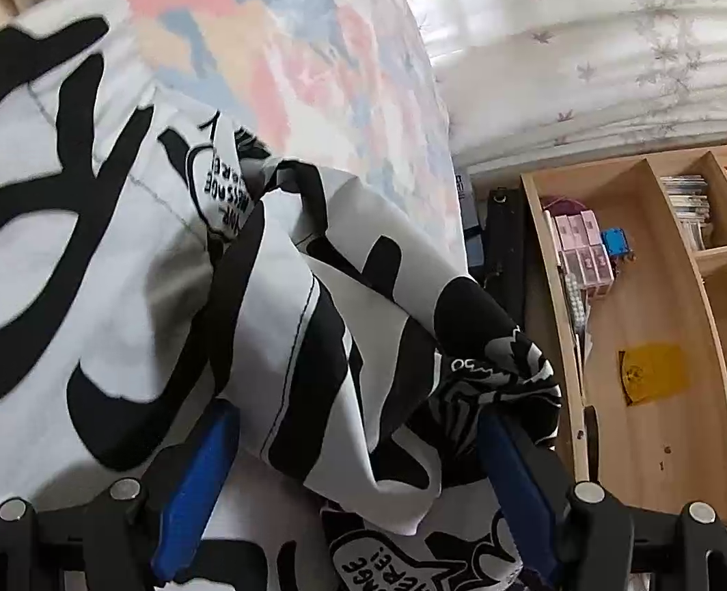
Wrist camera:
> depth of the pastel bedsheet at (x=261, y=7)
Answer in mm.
211
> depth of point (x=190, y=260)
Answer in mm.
133
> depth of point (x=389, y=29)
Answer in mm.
587
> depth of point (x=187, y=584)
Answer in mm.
101
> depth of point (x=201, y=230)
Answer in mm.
141
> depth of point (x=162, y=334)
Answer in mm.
118
